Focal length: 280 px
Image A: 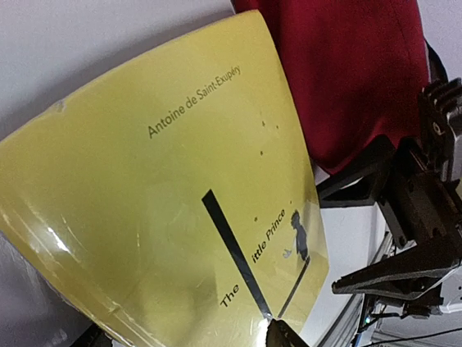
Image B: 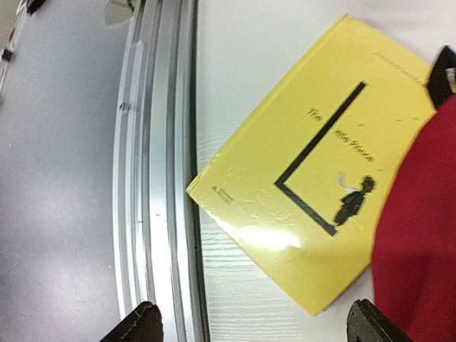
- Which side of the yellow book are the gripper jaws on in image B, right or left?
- left
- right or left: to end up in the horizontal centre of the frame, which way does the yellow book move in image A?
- right
